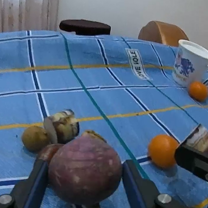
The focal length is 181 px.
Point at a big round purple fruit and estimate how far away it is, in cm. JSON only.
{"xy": [86, 174], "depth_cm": 10.0}
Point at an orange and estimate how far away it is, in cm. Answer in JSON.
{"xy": [163, 151], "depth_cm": 17.7}
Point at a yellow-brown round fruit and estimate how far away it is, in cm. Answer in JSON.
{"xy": [35, 138], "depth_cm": 17.9}
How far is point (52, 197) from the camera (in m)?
0.147
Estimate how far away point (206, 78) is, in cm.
36.2
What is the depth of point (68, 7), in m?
2.162
